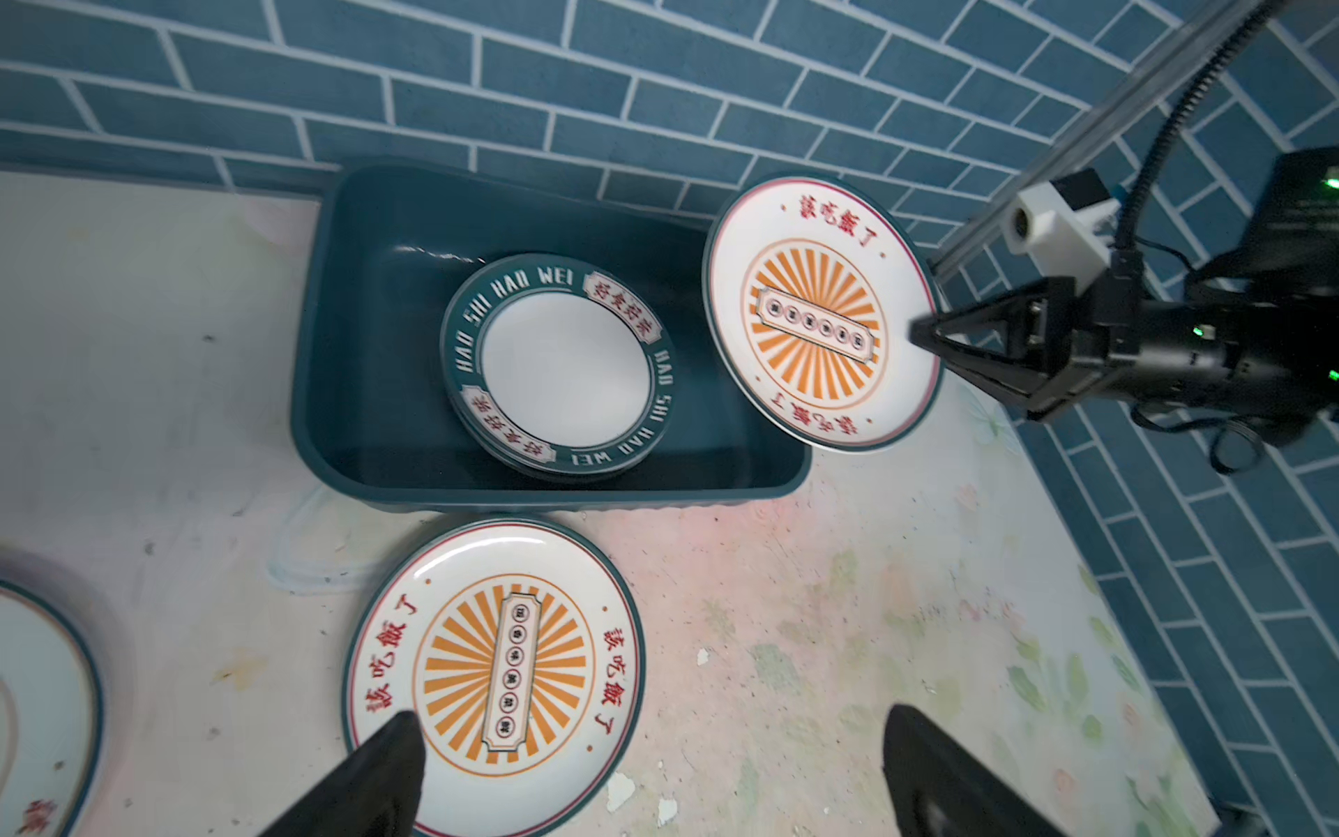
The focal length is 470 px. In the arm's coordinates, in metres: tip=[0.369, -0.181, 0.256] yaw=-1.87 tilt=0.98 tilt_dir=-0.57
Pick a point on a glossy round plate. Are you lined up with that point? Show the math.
Glossy round plate: at (499, 632)
Going straight down, the gripper lands at: (503, 718)
Gap right in the image ≈ -0.008 m
Gap up in the image ≈ 0.048 m
Image right, in the arm's axes = (cos(yaw), sin(yaw)) = (cos(-1.87), sin(-1.87)) = (-0.295, -0.956)
Image up, in the arm's axes = (-sin(yaw), cos(yaw)) = (0.956, -0.295)
Move = gap right × image right + gap up × image up = -0.008 × (-0.295, -0.956) + 0.048 × (0.956, -0.295) = (0.048, -0.007) m
Target = tip + move = (0.369, -0.181) + (0.048, -0.007) = (0.417, -0.188) m
Length of the move = √(0.048² + (-0.007)²) = 0.049 m
Lined up (within 0.02 m)? 0.049 ≥ 0.02, so no
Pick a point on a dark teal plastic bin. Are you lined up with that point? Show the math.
Dark teal plastic bin: at (415, 222)
Going straight down, the gripper lands at: (503, 718)
Gap right in the image ≈ -0.113 m
Gap up in the image ≈ 0.322 m
Image right, in the arm's axes = (cos(yaw), sin(yaw)) = (cos(-1.87), sin(-1.87)) = (-0.295, -0.956)
Image up, in the arm's axes = (-sin(yaw), cos(yaw)) = (0.956, -0.295)
Move = gap right × image right + gap up × image up = -0.113 × (-0.295, -0.956) + 0.322 × (0.956, -0.295) = (0.341, 0.013) m
Target = tip + move = (0.369, -0.181) + (0.341, 0.013) = (0.710, -0.168) m
Length of the move = √(0.341² + 0.013²) = 0.341 m
Lined up (within 0.02 m)? 0.341 ≥ 0.02, so no
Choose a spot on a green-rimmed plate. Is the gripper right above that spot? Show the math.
Green-rimmed plate: at (555, 344)
Going straight down, the gripper lands at: (503, 718)
Gap right in the image ≈ 0.002 m
Gap up in the image ≈ 0.237 m
Image right, in the arm's axes = (cos(yaw), sin(yaw)) = (cos(-1.87), sin(-1.87)) = (-0.295, -0.956)
Image up, in the arm's axes = (-sin(yaw), cos(yaw)) = (0.956, -0.295)
Move = gap right × image right + gap up × image up = 0.002 × (-0.295, -0.956) + 0.237 × (0.956, -0.295) = (0.226, -0.072) m
Target = tip + move = (0.369, -0.181) + (0.226, -0.072) = (0.595, -0.253) m
Length of the move = √(0.226² + (-0.072)²) = 0.237 m
Lined up (within 0.02 m)? 0.237 ≥ 0.02, so no
